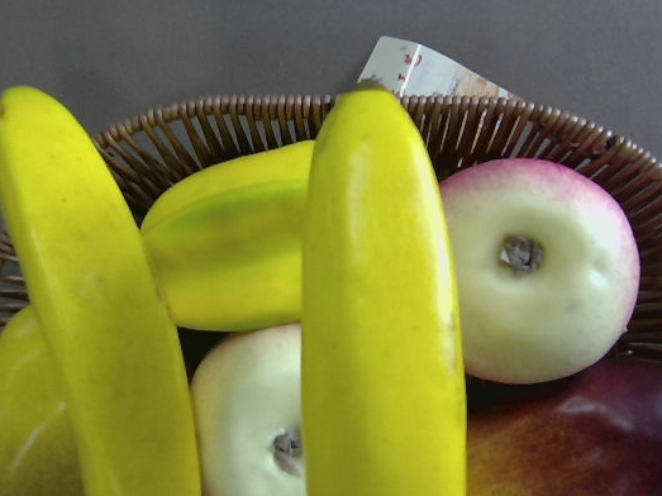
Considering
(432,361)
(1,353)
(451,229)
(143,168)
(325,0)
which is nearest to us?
(432,361)

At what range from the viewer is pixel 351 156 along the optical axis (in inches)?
5.12

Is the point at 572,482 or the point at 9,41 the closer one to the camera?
the point at 572,482

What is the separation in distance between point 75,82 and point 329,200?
20.5 centimetres

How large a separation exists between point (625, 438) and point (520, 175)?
97 millimetres

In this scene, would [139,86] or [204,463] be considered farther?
[139,86]

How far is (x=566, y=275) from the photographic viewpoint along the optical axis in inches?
7.14

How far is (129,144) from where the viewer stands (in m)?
0.235

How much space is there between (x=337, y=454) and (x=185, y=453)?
0.259 ft

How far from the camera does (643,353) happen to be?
249 millimetres

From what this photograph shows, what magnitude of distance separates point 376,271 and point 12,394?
148 millimetres

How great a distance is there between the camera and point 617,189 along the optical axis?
0.751 feet

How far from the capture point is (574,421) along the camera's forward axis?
204 mm

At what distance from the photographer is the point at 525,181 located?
18.9 centimetres

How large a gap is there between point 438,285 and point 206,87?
7.51 inches

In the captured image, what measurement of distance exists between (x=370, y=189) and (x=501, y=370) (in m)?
0.099

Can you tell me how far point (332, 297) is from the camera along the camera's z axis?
124mm

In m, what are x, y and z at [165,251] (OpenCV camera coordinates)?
(-0.057, 0.001, 0.202)

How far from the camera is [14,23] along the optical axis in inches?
11.05

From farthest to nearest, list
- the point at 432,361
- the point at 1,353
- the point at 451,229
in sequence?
1. the point at 1,353
2. the point at 451,229
3. the point at 432,361

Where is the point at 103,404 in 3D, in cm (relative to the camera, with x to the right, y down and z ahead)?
(-6.6, 4.6, 17.2)

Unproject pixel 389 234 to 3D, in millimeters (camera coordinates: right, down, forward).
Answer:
(12, -3, 123)

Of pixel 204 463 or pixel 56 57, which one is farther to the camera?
pixel 56 57
